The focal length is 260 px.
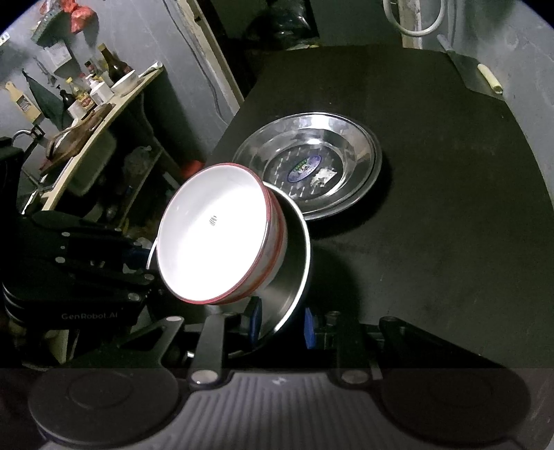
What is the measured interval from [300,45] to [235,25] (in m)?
0.464

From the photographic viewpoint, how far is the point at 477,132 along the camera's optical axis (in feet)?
0.842

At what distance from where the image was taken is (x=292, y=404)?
46 mm

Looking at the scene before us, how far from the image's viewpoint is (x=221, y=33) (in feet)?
2.501

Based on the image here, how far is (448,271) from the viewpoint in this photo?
0.198 meters

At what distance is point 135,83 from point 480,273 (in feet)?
3.820

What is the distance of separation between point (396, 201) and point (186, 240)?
0.204 m

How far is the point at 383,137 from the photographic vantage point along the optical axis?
29.1 centimetres

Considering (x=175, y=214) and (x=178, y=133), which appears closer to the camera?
(x=175, y=214)

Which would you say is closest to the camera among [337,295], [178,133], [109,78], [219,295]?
[219,295]

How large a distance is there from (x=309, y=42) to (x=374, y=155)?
1610 millimetres

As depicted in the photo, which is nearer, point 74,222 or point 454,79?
point 74,222

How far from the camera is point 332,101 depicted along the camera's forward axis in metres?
0.354

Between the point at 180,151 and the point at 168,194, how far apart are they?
0.818ft

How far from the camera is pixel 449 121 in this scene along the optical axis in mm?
278

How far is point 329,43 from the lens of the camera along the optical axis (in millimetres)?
936

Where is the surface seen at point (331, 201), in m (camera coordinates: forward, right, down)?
(0.233, 0.045, -0.036)

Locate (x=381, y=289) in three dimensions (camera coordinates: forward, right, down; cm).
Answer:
(20.9, 8.6, 4.3)

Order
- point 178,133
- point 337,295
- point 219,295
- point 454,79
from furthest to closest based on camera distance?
1. point 178,133
2. point 454,79
3. point 337,295
4. point 219,295

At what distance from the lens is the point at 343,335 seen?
3.03 inches

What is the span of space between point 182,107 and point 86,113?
20.59 inches

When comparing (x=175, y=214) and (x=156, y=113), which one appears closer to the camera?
(x=175, y=214)

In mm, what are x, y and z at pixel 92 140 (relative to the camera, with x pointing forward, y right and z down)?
(633, -637, -335)
